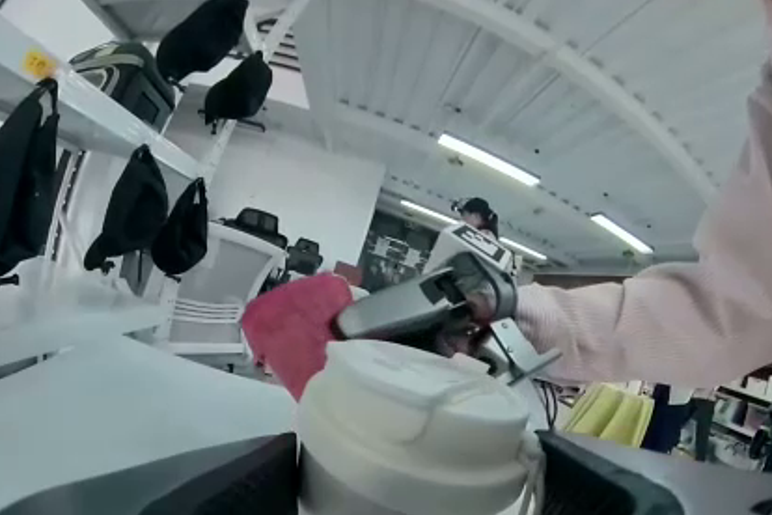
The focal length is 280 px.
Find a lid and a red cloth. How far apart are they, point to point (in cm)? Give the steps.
Lid: at (416, 430), depth ≈ 7.6 cm
Red cloth: at (288, 323), depth ≈ 15.7 cm
Difference across the image ≈ 7.8 cm
Depth difference = 15.7 - 7.6 = 8.1 cm
Straight-line distance = sqrt(difference across the image^2 + depth difference^2) = sqrt(7.8^2 + 8.1^2) = 11.2 cm
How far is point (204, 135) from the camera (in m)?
3.55
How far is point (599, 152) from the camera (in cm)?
248.5
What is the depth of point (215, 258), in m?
0.86
